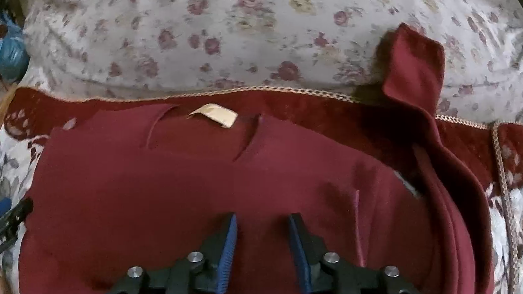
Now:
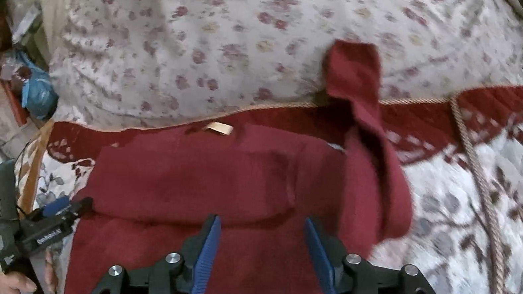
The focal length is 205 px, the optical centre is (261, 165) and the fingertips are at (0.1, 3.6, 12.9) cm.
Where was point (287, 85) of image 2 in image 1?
[325, 65]
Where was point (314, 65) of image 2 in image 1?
[367, 48]
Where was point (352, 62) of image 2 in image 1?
[417, 60]
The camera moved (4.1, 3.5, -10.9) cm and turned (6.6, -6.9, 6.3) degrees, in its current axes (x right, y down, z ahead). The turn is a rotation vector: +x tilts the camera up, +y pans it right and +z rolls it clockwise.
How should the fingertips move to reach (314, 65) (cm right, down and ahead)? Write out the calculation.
Same point in image 1: (367, 48)
Lens distortion: too large to triangulate
Depth by eye ≈ 28.3 cm
Right of the camera ≈ 8.2 cm
Down from the camera ≈ -15.5 cm
Offset = (right, down, depth) − fingertips = (8.2, -15.5, 28.3) − (0.1, 3.6, 12.9) = (8.1, -19.1, 15.4) cm
Between the fingers? no
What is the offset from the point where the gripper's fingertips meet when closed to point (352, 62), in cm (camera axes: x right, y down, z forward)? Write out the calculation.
Same point in image 1: (417, 60)
Lens distortion: too large to triangulate
Depth by eye ≈ 25.7 cm
Right of the camera ≈ 13.6 cm
Down from the camera ≈ -15.4 cm
Offset = (right, down, depth) − fingertips = (13.6, -15.4, 25.7) − (0.1, 3.6, 12.9) = (13.5, -19.0, 12.8) cm
Between the fingers? no
